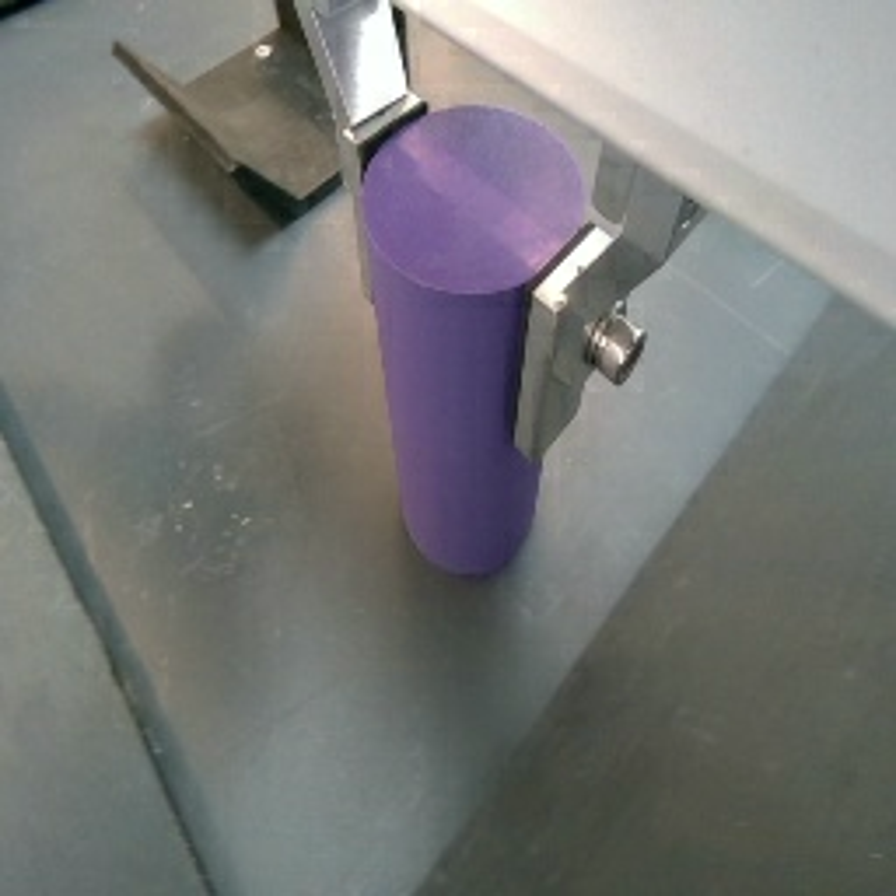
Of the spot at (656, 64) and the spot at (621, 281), the spot at (656, 64) is higher.
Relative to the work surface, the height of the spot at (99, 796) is 22 millimeters.
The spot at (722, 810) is 54 millimeters above the work surface.
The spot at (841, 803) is 66 millimeters above the work surface.
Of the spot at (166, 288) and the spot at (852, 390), the spot at (852, 390) is higher.
